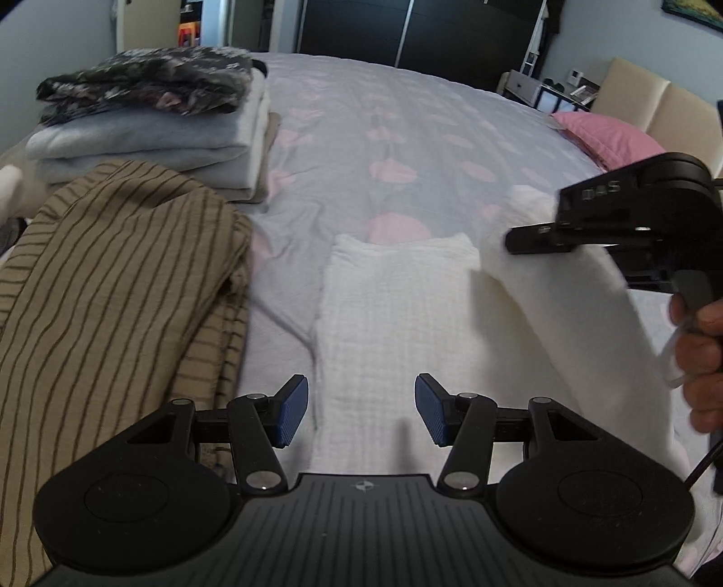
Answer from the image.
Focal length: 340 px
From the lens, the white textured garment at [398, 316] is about 26 centimetres away.
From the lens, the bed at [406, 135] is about 58 centimetres away.
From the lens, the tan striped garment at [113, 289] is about 16 centimetres away.
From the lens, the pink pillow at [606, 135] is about 87 centimetres away.
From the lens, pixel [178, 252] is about 19 centimetres away.
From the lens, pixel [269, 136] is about 45 centimetres away.
